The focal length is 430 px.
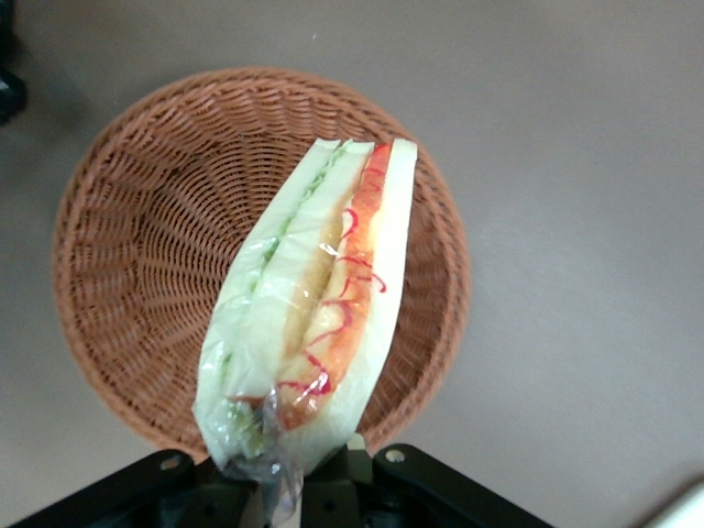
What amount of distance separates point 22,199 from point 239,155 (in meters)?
0.187

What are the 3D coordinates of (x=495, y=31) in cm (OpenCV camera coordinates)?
(10.7, -18.1, 32.2)

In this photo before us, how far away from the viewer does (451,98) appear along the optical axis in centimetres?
32.9

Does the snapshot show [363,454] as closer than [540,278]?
Yes

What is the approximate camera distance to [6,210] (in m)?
0.347

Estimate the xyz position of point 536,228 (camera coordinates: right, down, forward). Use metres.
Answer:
(0.146, -0.034, 0.344)

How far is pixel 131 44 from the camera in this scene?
0.326 meters

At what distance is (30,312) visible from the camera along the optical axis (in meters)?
0.360

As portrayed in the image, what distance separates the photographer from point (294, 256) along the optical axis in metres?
0.153

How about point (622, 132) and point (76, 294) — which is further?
point (622, 132)

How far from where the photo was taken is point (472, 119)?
331 mm

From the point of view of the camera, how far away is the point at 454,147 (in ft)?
1.099

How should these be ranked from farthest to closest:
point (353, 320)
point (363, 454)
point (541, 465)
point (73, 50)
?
point (541, 465), point (73, 50), point (353, 320), point (363, 454)

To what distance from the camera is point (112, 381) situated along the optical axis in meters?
0.318

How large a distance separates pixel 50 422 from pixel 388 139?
37.8 cm

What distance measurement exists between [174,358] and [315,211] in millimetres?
245

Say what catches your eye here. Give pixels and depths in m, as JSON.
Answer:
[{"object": "basket", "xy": [132, 264], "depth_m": 0.341}, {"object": "sandwich", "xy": [319, 297], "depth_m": 0.149}]

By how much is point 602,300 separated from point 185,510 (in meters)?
0.359
